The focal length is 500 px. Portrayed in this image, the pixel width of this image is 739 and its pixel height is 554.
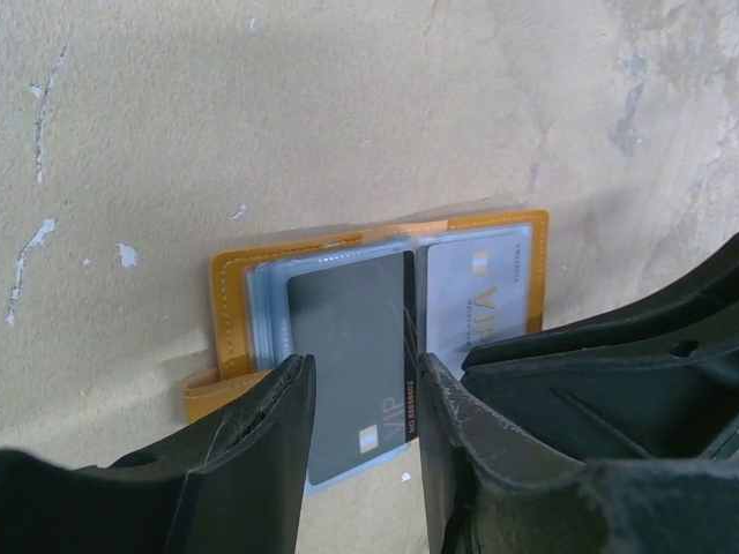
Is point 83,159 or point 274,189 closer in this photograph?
point 83,159

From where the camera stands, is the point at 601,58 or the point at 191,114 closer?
the point at 191,114

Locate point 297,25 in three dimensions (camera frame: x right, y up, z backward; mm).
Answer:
(-24, 83, -165)

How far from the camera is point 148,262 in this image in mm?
154

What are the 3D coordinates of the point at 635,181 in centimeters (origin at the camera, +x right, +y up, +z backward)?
(16.6, 5.9, -30.1)

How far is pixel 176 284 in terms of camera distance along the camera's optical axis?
0.160m

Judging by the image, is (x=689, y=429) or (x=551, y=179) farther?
(x=551, y=179)

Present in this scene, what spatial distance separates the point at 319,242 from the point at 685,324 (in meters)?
0.138

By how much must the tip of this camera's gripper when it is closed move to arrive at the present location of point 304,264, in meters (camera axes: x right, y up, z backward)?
(-0.020, 0.030, -0.019)

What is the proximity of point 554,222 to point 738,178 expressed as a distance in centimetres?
24.3

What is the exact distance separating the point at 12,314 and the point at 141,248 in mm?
37

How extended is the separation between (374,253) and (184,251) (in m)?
0.065

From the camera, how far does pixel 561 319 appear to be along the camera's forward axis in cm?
28.6

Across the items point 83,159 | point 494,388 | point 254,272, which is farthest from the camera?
point 494,388

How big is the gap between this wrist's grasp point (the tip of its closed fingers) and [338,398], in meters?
0.044

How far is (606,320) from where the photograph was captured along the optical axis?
19.1 cm

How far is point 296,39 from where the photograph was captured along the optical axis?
16.5cm

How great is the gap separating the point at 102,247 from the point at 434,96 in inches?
5.30

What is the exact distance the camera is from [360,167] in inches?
7.46

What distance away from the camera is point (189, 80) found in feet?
0.494

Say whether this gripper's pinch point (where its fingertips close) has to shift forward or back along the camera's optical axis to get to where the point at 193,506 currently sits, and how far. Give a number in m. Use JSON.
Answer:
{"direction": "back", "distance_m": 0.092}

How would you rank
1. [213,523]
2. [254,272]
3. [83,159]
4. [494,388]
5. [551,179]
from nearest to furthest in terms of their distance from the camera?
[213,523] < [83,159] < [254,272] < [494,388] < [551,179]

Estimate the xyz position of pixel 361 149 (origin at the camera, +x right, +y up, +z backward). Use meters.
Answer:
(-0.003, 0.048, -0.188)

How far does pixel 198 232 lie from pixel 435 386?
9.4 centimetres

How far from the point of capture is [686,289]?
0.590 ft

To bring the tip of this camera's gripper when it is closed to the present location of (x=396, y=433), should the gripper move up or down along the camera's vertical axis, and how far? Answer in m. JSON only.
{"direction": "down", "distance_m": 0.040}

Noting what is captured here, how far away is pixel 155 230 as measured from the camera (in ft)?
0.504
